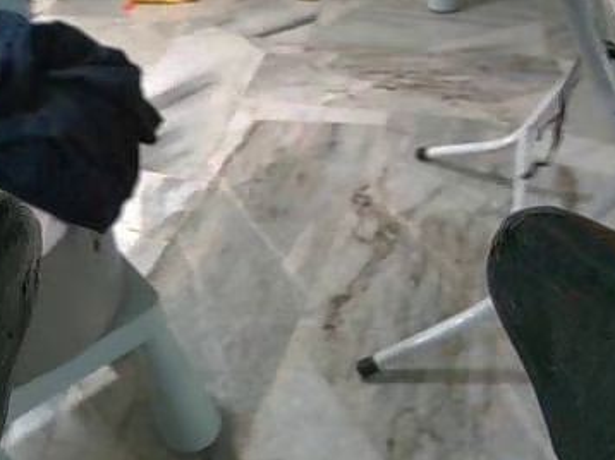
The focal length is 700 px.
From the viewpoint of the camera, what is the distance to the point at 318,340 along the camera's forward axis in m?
1.128

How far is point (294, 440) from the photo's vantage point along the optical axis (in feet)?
3.282

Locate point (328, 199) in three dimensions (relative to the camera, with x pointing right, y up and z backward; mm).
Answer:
(40, 60, -1388)

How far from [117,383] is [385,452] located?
16.51 inches

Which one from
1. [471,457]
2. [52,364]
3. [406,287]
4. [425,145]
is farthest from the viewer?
[425,145]

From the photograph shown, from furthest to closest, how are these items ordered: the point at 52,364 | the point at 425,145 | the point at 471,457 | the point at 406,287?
the point at 425,145, the point at 406,287, the point at 471,457, the point at 52,364

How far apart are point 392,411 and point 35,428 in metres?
0.531

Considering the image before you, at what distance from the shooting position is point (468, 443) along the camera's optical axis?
983 mm

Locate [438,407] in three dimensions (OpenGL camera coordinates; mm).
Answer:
(182, -248, -1024)

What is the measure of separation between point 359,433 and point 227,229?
0.500 metres

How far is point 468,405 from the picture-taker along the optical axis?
1.024m

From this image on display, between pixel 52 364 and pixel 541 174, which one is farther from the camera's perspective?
pixel 541 174

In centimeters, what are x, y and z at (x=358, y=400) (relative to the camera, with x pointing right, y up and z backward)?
(7.1, -24.6, -104.2)

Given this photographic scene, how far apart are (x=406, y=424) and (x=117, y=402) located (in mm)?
429

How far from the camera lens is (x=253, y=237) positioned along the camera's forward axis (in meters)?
1.323

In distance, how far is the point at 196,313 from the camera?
46.88 inches

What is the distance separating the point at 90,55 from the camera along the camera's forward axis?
63.1cm

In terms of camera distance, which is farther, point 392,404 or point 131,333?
point 392,404

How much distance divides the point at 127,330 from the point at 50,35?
35.3 cm

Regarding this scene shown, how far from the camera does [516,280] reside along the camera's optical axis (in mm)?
101

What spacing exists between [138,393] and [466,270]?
0.576 meters

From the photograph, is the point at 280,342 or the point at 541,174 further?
the point at 541,174

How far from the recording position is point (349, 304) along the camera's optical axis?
118.0 centimetres
